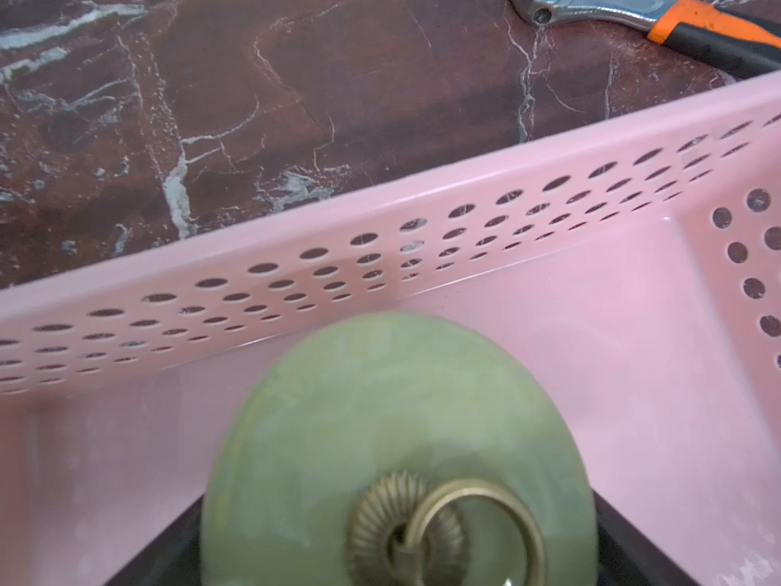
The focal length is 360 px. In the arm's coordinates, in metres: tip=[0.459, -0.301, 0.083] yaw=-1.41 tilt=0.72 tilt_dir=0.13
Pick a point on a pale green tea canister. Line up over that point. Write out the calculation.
Pale green tea canister: pixel (384, 418)
Going straight down, the gripper lands at: (397, 497)
Error right in the image: about -0.004 m
Error up in the image: about 0.021 m
Image right, in the arm's axes = (cos(yaw), sin(yaw)) = (cos(-1.41), sin(-1.41)) = (0.160, -0.987)
Image up, in the arm's axes = (-sin(yaw), cos(yaw)) = (0.987, 0.160)
Move = error right * image right + error up * image up = -0.004 * (0.160, -0.987) + 0.021 * (0.987, 0.160) = (0.020, 0.007) m
New position = tip + move = (0.459, -0.301) + (0.020, 0.007) = (0.479, -0.294) m
Distance to move = sqrt(0.020^2 + 0.007^2) = 0.021 m
Already lined up (within 0.02 m)? 0.021 >= 0.02, so no
